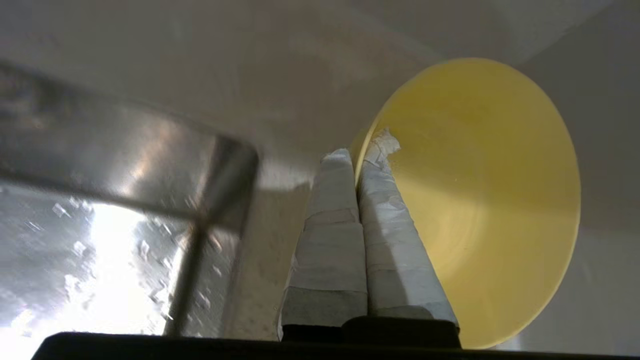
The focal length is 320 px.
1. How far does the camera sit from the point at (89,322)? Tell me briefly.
The camera is separated from the point at (89,322) by 0.349 m.
